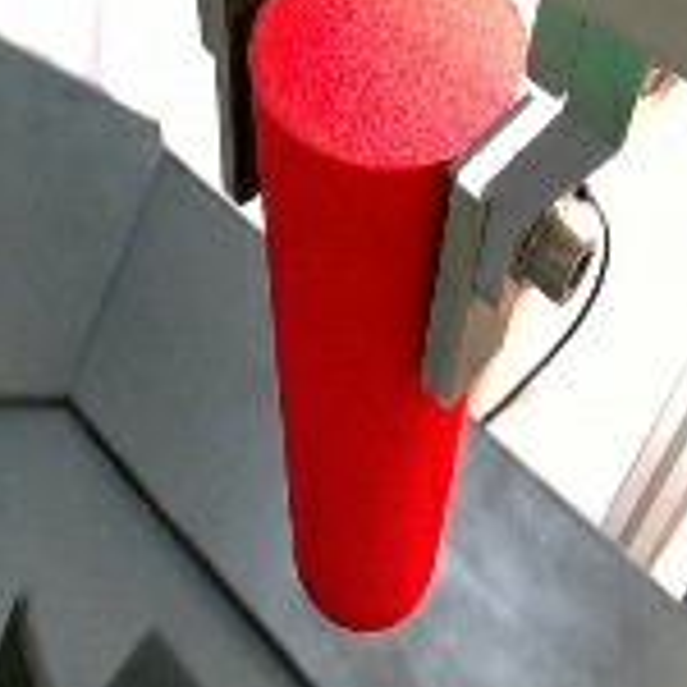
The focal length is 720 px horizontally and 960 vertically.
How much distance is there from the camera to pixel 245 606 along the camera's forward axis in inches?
18.51

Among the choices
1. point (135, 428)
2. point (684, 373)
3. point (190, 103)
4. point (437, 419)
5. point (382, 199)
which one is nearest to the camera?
point (382, 199)

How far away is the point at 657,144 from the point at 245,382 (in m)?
0.36

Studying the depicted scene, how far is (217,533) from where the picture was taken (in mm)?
491

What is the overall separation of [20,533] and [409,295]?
1.154 ft

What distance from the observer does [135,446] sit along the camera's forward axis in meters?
0.52

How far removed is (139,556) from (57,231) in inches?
8.35

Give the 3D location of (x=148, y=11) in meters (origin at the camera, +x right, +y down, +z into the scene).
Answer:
(-0.227, -0.290, 0.840)

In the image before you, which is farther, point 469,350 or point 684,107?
point 684,107

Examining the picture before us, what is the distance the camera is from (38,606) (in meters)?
0.37

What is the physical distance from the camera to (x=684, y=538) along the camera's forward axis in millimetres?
546

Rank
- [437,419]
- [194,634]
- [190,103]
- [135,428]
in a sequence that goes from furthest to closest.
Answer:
[190,103], [135,428], [194,634], [437,419]

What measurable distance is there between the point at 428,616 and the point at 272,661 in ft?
0.34

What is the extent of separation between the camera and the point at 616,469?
0.60m

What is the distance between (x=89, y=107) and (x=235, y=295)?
17.0 centimetres

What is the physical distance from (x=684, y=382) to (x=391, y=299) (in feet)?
1.69

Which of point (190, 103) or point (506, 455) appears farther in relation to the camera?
point (190, 103)

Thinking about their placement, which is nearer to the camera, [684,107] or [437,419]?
[437,419]

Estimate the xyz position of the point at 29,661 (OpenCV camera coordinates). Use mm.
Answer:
(-112, 85, 245)

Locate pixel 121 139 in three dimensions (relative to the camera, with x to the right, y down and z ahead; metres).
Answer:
(-0.195, -0.134, 0.628)

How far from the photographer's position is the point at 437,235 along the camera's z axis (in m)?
0.12

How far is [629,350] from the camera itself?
600mm

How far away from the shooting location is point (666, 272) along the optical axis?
1.947 ft
